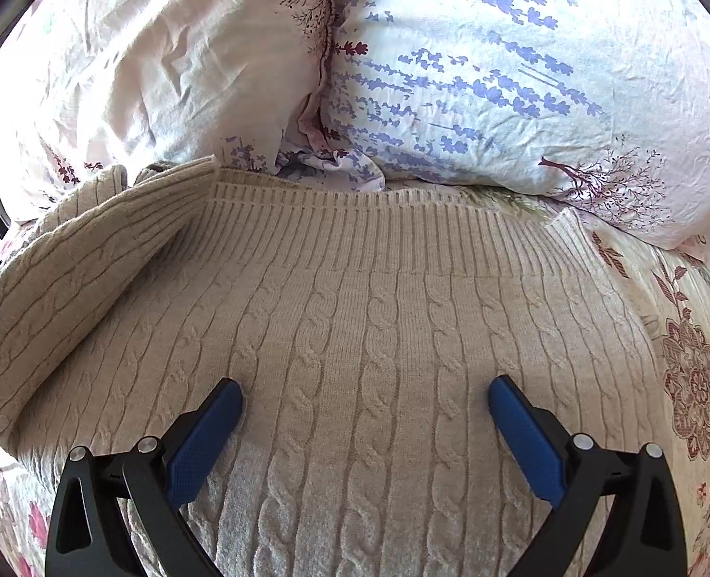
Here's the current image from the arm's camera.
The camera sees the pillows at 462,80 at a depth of 0.121 meters.
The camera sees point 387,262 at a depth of 0.146 meters.
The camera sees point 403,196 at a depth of 0.175 meters.
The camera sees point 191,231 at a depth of 0.152 meters.
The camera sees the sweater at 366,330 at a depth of 0.121 meters.
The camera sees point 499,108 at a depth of 0.125 meters.
